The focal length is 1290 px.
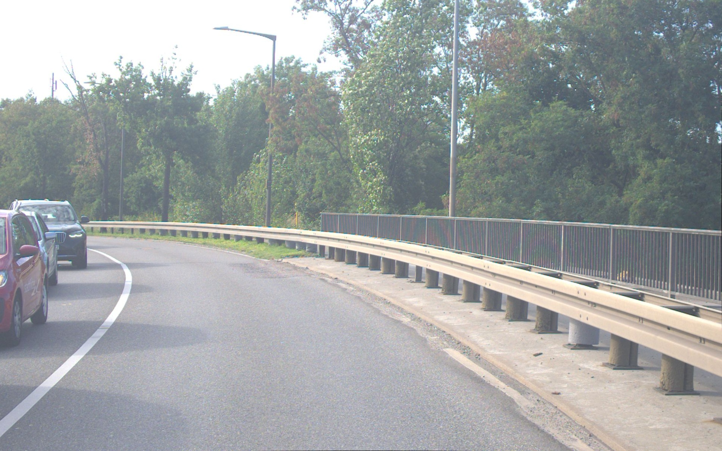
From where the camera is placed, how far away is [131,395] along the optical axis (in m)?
9.97

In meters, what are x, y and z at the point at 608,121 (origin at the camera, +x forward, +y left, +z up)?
(34.15, -6.61, 2.61)

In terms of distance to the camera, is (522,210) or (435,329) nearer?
(435,329)

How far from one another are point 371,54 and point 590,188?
14385 mm

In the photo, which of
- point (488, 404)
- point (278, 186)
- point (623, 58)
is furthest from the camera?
point (278, 186)

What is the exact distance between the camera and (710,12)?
31086mm

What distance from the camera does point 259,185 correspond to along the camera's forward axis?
66811 millimetres

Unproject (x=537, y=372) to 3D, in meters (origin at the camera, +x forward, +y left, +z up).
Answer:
(10.55, -1.47, -1.23)

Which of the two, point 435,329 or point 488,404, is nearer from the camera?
point 488,404

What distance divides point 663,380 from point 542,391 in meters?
0.91

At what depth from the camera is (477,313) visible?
15.5 metres

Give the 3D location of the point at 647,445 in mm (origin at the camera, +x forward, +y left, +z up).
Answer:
(7539, -1692, -1309)

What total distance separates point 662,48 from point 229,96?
44004 mm

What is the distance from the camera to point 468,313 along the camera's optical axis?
15536 millimetres

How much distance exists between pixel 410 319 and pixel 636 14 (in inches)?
702

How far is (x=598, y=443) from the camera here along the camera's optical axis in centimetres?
788

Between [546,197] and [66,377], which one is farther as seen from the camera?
[546,197]

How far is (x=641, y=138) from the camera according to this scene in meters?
30.3

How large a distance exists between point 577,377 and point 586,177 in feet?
87.3

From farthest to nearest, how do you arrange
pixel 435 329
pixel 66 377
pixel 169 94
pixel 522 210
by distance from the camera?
pixel 169 94 → pixel 522 210 → pixel 435 329 → pixel 66 377

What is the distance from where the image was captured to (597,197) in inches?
1194

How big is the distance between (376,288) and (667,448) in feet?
44.0

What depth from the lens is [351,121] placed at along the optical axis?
144ft
